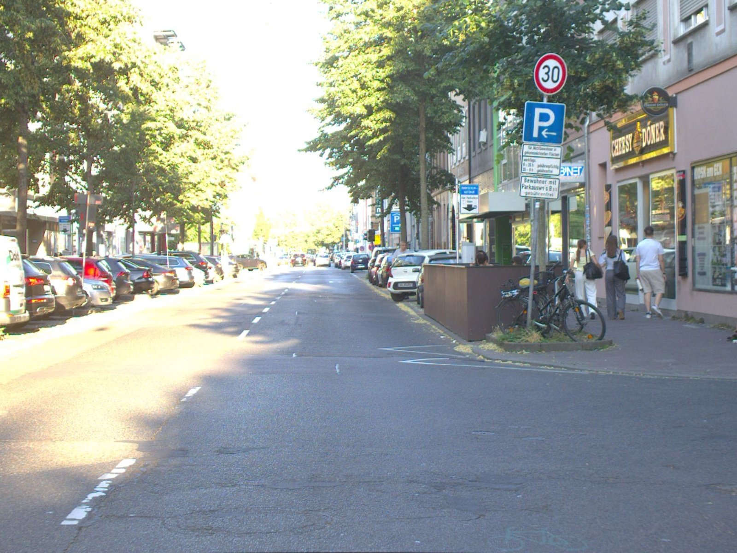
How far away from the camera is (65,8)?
93.5 ft

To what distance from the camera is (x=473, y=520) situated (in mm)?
9120

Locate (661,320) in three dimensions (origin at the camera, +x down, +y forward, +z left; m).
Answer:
(0.85, 30.48, -5.63)

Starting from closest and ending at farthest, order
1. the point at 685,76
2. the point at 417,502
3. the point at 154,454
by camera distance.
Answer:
the point at 417,502 < the point at 154,454 < the point at 685,76

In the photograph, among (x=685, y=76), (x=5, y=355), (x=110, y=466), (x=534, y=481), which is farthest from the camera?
(x=685, y=76)

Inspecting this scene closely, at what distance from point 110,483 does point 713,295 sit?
19.5 meters

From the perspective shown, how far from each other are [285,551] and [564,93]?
15.9 metres

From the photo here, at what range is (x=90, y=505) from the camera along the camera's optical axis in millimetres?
9443

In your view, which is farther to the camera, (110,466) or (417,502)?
(110,466)

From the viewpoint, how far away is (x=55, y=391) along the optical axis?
17827 millimetres

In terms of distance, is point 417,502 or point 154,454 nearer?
point 417,502

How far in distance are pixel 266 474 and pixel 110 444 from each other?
2.37 metres

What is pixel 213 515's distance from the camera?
9252mm

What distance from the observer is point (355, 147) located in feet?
206

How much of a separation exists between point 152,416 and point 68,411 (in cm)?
99

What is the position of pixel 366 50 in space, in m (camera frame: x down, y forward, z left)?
(-7.33, 51.58, 0.05)

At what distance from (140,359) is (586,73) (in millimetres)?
7922

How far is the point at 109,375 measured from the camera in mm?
20190

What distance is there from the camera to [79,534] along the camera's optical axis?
28.3 feet

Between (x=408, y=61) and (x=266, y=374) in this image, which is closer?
(x=266, y=374)

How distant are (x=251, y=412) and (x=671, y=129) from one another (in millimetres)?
17510

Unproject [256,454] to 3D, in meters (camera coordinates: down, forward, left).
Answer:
(1.35, 12.06, 0.86)

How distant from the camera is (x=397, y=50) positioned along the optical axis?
51.0 meters
